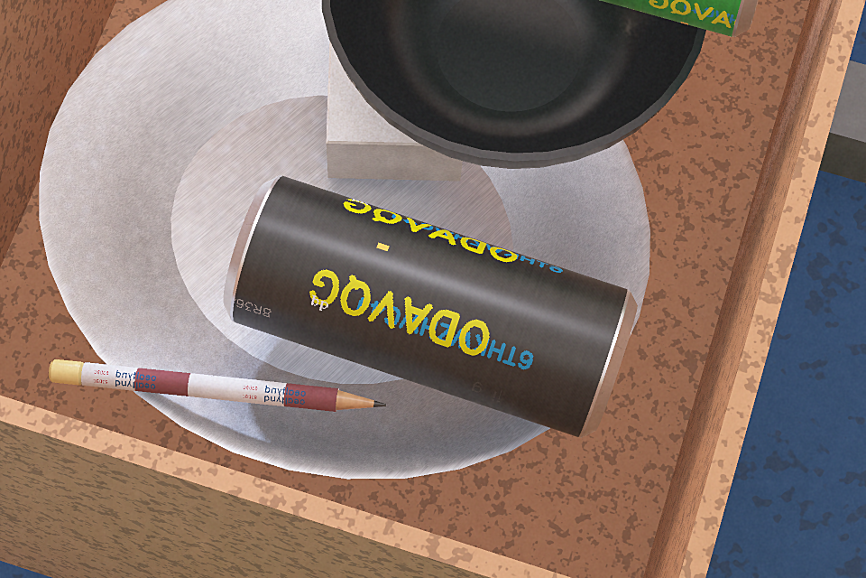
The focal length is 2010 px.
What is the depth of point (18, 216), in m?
0.829
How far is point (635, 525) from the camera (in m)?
0.791
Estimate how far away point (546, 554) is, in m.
0.786
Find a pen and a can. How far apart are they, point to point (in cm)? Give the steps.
Pen: at (206, 386), depth ≈ 67.3 cm
Can: at (428, 305), depth ≈ 66.4 cm
Gap across the image ≈ 7.9 cm
Depth gap = 67.3 − 66.4 = 0.9 cm
Distance = √(gap across the image² + depth gap²) = √(7.9² + 0.9²) = 8.0 cm
